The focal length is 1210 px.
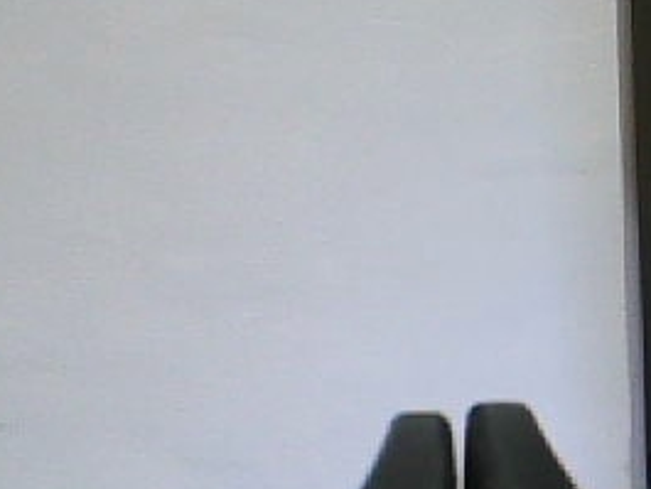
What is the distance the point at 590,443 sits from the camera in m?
0.86

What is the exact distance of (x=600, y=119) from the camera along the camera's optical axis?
2.516 feet

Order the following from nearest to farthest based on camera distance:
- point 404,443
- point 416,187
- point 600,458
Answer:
point 404,443, point 416,187, point 600,458

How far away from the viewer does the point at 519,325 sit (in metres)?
0.83

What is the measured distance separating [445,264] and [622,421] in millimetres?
172

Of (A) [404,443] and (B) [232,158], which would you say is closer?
(A) [404,443]

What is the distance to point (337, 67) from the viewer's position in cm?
77.5

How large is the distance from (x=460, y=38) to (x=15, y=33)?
0.916 ft

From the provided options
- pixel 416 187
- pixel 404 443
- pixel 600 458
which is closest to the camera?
pixel 404 443

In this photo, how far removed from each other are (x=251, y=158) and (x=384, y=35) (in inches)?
4.74

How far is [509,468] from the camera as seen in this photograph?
0.10 m

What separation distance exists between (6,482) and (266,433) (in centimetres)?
19.2

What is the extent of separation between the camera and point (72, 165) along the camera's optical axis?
2.688 feet

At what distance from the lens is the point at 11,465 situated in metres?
0.91

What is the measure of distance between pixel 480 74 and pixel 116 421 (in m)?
0.36

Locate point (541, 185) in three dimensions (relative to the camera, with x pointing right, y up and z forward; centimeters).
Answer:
(14.2, 3.8, 78.9)

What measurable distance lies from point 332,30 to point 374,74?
0.04 meters

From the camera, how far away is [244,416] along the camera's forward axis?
877 millimetres

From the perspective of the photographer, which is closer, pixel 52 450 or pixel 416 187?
pixel 416 187

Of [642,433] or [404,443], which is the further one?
[642,433]

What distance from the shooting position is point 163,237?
833 millimetres

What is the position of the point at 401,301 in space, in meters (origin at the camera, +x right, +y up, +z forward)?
(0.052, -0.039, 0.833)

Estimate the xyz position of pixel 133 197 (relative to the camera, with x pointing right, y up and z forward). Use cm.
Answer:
(-12.5, 3.1, 82.4)
